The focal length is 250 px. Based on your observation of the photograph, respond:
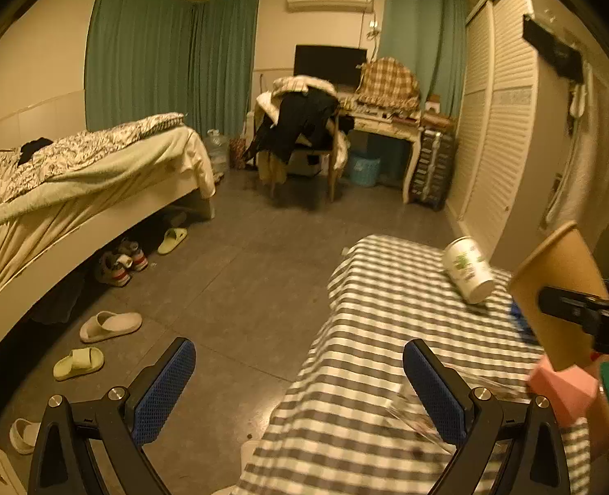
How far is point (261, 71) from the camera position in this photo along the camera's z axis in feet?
7.819

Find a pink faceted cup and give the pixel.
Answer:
[562, 389]

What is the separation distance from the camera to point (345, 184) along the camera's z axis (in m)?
2.367

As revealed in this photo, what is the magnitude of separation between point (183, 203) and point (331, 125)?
3.703 feet

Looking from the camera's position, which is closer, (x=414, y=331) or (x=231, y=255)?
(x=414, y=331)

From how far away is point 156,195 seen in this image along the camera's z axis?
106.7 centimetres

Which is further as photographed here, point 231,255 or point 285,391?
point 231,255

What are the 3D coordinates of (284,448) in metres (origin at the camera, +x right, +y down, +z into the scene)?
(-0.015, 0.157, 0.152)

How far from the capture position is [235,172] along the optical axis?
251.0cm

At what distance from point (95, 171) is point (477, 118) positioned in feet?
7.757

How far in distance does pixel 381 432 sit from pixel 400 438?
0.018 m

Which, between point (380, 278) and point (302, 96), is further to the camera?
point (302, 96)

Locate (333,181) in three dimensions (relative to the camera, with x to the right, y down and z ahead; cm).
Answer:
(21.9, -49.9, 184.4)

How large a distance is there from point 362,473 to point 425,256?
0.355 m

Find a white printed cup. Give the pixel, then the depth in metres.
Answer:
(468, 269), 0.300 metres

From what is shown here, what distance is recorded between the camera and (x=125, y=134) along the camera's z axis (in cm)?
80.9

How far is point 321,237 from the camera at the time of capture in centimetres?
147.6

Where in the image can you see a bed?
(83,185)

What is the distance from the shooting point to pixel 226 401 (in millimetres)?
618

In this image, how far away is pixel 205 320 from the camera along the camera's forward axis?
0.878m
